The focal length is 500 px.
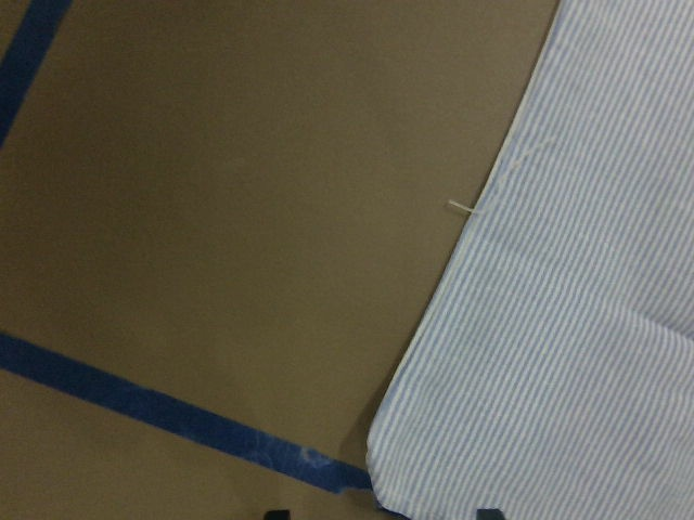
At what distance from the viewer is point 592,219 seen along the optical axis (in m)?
0.172

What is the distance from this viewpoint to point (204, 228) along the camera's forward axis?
0.509 ft

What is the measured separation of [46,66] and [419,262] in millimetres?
128

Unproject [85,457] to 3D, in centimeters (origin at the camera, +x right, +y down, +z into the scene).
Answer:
(-7.8, 5.8, 15.0)

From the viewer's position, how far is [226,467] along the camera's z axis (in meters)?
0.156

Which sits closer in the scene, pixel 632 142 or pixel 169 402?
pixel 169 402

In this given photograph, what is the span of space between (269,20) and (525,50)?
0.280ft

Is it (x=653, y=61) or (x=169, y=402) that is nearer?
(x=169, y=402)

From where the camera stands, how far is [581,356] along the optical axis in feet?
0.558

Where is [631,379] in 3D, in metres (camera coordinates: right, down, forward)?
(0.096, 0.040, 0.170)

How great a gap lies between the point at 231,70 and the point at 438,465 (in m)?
0.141

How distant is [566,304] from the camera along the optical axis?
0.170m

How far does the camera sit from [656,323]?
17.2 centimetres

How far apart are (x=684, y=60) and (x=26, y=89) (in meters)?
0.216

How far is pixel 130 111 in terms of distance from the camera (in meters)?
0.152

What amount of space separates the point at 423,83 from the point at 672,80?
3.54 inches

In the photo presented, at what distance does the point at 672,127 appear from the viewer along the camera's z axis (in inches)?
6.88

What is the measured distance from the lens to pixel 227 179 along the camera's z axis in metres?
0.156

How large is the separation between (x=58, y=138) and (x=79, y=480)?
102 mm

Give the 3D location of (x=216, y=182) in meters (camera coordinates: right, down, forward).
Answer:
(-0.040, -0.025, 0.156)
